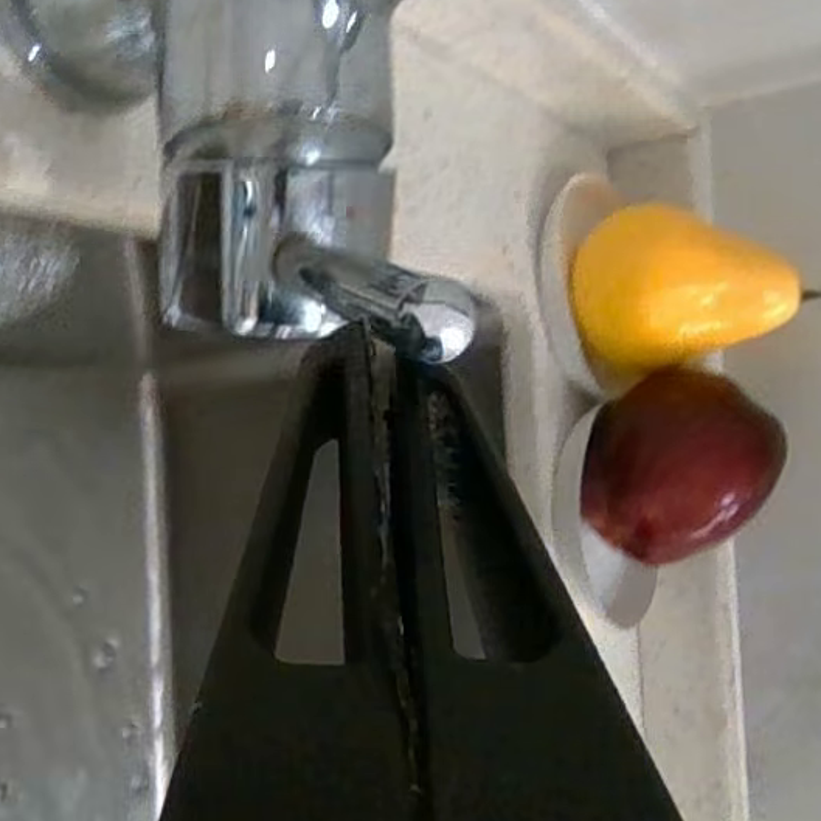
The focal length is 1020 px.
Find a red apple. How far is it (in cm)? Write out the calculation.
Pixel: (688, 444)
Edge pixels: (610, 542), (739, 389)
Apparent size = sqrt((739 - 610)^2 + (542 - 389)^2) = 200 px
Physical size: about 8.9 cm
Distance = focal length * physical size / apparent size = 1020 * 8.9 / 200 = 45.4 cm
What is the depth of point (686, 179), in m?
0.530
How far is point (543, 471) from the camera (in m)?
0.459
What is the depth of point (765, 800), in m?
0.499
